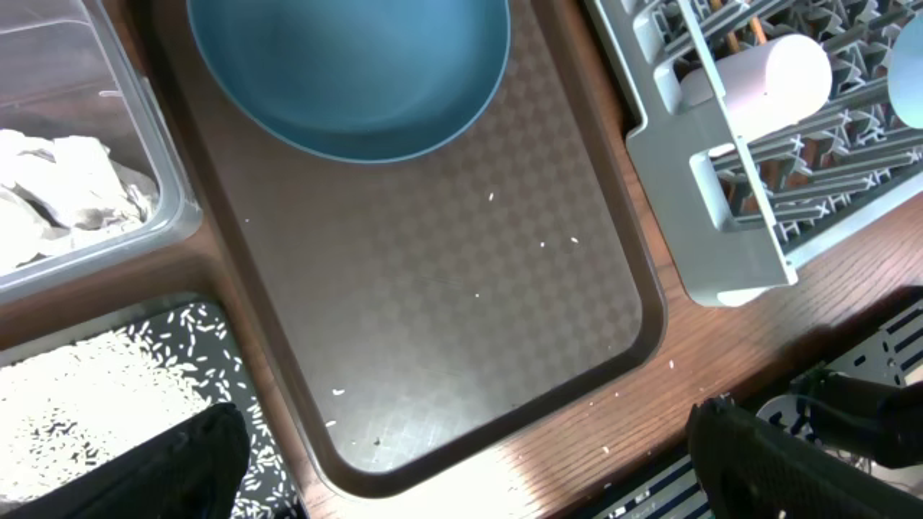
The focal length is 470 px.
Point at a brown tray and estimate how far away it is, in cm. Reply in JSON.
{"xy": [453, 289], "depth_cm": 35.7}
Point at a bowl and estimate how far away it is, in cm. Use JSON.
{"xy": [364, 78], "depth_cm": 34.2}
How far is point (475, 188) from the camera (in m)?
0.364
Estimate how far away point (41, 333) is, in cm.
28.7
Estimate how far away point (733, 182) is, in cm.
34.6
